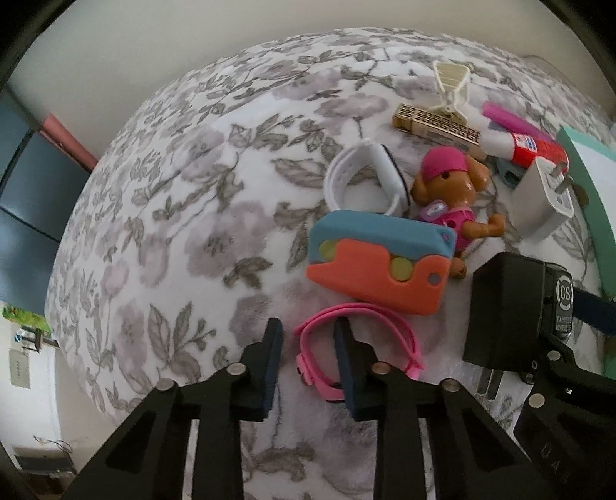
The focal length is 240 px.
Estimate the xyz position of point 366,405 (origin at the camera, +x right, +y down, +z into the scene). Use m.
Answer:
(0.019, 0.045, 0.065)

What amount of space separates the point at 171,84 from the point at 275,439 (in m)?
0.748

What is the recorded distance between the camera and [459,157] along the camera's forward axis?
10.1 cm

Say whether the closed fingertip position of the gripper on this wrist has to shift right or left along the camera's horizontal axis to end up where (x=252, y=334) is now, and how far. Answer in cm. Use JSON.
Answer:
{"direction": "left", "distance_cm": 3.3}

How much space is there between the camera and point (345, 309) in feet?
0.399

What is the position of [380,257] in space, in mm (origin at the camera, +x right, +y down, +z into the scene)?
(31, -3, 96)

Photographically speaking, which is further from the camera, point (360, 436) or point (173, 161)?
point (173, 161)

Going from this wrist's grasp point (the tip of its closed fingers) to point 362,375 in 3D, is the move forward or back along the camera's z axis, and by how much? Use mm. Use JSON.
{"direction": "back", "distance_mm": 53}

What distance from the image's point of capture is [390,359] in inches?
4.41

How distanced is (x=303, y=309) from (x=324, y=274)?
29 millimetres

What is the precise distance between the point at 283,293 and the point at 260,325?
0.024 meters

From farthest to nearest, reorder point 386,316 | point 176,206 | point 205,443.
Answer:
point 176,206 → point 386,316 → point 205,443

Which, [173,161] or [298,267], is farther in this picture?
[173,161]

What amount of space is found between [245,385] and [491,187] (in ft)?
0.618

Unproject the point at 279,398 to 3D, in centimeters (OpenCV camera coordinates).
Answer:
(-1.6, 7.6, 11.9)

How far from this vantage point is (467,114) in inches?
5.86

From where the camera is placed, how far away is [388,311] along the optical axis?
11.6cm

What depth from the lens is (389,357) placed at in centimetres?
11.3

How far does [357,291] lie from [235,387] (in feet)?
0.218

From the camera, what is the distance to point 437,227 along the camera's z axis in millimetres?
84

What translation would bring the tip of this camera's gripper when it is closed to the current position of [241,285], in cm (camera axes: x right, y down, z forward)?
(-4.2, -2.1, 1.9)

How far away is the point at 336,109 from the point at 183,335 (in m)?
0.231

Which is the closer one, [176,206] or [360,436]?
[360,436]

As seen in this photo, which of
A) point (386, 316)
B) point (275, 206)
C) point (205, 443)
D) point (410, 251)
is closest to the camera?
point (205, 443)

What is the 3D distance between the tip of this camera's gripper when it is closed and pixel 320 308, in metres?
0.013

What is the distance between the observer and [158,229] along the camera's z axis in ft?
0.643

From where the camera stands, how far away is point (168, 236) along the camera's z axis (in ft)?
0.613
